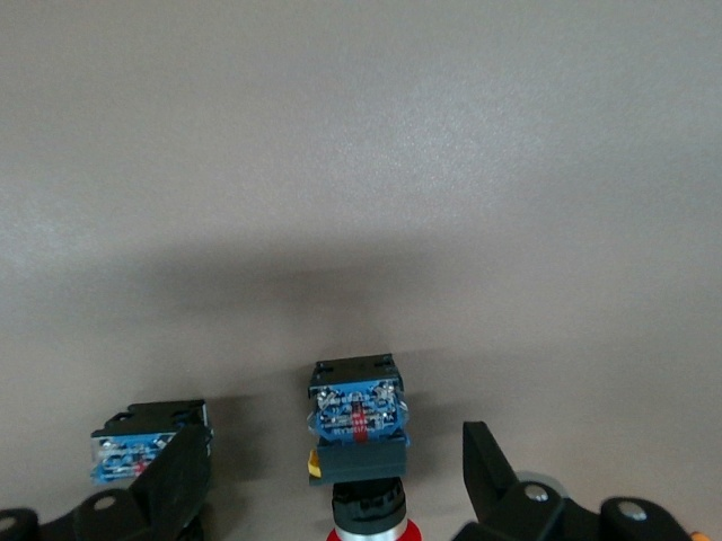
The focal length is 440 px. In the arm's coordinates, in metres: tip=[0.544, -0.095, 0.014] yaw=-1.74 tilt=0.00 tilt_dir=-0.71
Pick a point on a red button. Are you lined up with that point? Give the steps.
Red button: pixel (359, 423)
Going straight down, the gripper lands at: (334, 431)
Offset right in the image ≈ 0.009 m
Offset up in the image ≈ 0.005 m
Image right, in the arm's axes = (cos(yaw), sin(yaw)) = (cos(-1.74), sin(-1.74)) = (-0.168, -0.986)
Image up, in the arm's axes = (-sin(yaw), cos(yaw)) = (0.986, -0.168)
Move = offset right × image right + offset up × image up = 0.009 × (-0.168, -0.986) + 0.005 × (0.986, -0.168) = (0.003, -0.010) m
New position = tip + move = (0.544, -0.095) + (0.003, -0.010) = (0.547, -0.105) m
Length of the move = √(0.003² + (-0.010)²) = 0.010 m
Lined up (within 0.02 m)? 0.010 < 0.02, so yes
